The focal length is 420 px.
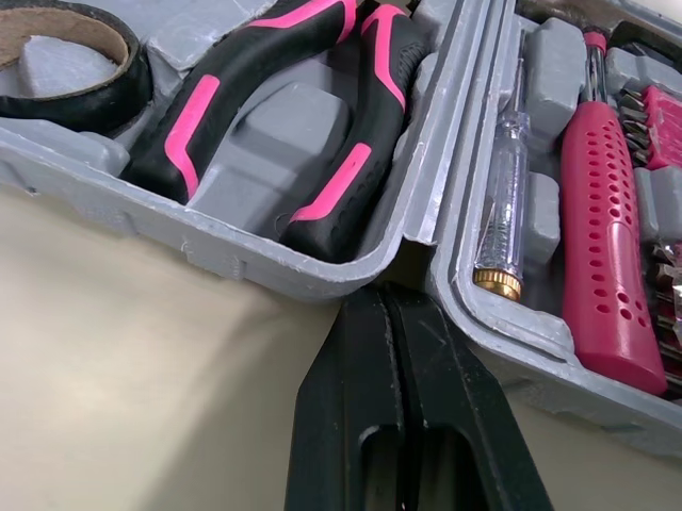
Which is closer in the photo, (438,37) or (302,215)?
(302,215)

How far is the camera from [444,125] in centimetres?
10.7

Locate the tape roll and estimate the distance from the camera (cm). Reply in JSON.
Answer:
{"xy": [75, 105], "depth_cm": 8.6}

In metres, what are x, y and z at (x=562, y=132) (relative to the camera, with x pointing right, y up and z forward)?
(0.073, 0.043, 0.139)

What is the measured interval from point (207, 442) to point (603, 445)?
0.284ft

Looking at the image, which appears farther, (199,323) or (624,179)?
(624,179)

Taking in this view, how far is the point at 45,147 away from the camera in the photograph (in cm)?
7.5

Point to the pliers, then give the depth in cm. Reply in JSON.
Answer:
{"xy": [245, 75], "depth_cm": 10.3}

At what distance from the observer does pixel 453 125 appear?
108 millimetres

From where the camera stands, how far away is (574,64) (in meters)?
0.147

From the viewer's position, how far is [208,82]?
0.311 feet

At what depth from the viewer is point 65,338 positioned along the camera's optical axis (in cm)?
7.9

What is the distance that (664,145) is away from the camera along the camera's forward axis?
0.134 metres

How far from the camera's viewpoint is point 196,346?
8.5 centimetres

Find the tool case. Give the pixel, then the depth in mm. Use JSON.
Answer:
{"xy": [229, 257], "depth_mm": 80}

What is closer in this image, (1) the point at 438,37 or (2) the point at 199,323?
(2) the point at 199,323

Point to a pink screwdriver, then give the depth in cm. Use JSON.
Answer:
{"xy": [606, 223], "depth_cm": 10.7}

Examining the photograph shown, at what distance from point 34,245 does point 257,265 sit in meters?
0.049

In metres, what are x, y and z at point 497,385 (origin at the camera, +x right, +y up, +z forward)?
(0.024, -0.020, 0.065)

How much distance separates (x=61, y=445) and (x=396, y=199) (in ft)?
0.253

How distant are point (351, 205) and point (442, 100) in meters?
0.046
